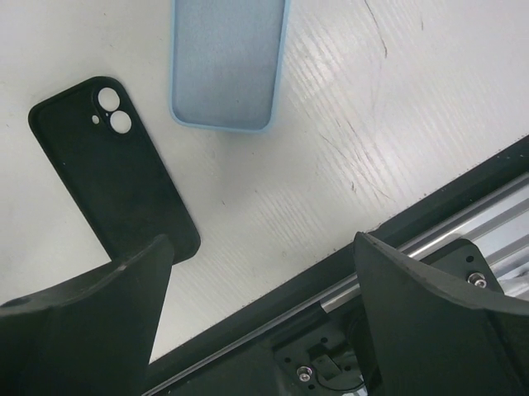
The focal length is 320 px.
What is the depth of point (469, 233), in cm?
25.8
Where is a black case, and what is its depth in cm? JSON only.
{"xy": [112, 172], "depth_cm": 24.4}
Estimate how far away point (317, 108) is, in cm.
22.9
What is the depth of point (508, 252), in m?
0.261
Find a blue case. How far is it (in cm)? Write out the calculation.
Pixel: (228, 41)
Opposite edges: (172, 63), (280, 66)
Size in pixels = √((280 − 172)² + (66 − 63)²) = 108 px
Physical size ≈ 7.4 cm
Depth = focal length × physical size / size in pixels = 320 × 7.4 / 108 = 21.9 cm
